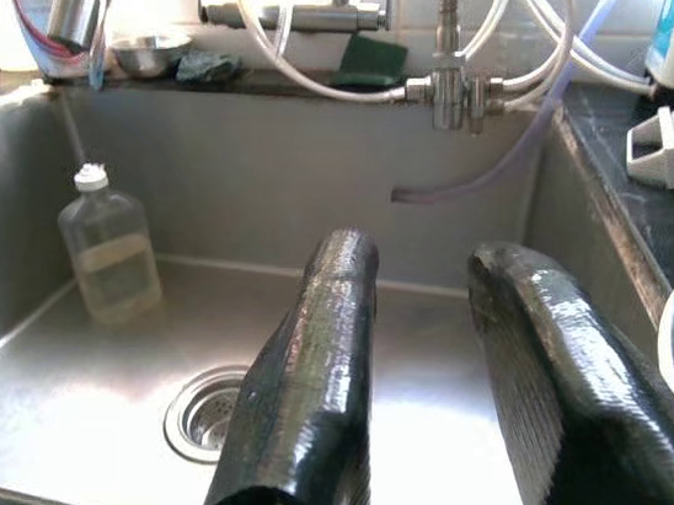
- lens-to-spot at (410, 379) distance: 45.7 cm.
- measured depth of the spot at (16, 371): 48.3 cm.
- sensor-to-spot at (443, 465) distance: 38.3 cm.
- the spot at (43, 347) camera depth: 51.0 cm.
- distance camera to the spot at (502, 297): 7.6 cm.
